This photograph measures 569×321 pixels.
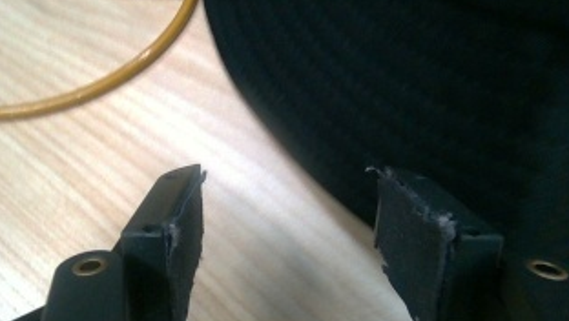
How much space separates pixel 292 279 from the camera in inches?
5.11

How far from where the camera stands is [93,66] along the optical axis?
169 millimetres

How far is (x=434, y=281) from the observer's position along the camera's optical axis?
0.248 feet

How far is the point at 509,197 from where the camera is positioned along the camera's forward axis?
0.364 ft

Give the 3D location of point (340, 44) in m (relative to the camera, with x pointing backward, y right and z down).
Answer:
(-0.146, 0.019, -0.041)

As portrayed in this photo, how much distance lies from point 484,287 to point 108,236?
114 millimetres

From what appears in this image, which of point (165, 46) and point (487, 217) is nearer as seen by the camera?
point (487, 217)

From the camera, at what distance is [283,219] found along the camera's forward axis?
5.50 inches

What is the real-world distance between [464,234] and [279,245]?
74 mm

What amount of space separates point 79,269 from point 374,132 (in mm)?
100

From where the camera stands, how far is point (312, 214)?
0.14 metres

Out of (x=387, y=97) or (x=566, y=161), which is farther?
(x=387, y=97)

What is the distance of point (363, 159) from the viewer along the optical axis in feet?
0.45

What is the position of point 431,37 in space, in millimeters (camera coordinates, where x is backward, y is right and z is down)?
(-125, 44, -37)

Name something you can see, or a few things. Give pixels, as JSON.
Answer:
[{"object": "round base ring", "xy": [37, 99]}]

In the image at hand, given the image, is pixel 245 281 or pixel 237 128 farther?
pixel 237 128

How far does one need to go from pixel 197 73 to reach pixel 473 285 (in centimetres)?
13.4

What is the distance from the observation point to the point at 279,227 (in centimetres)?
13.8
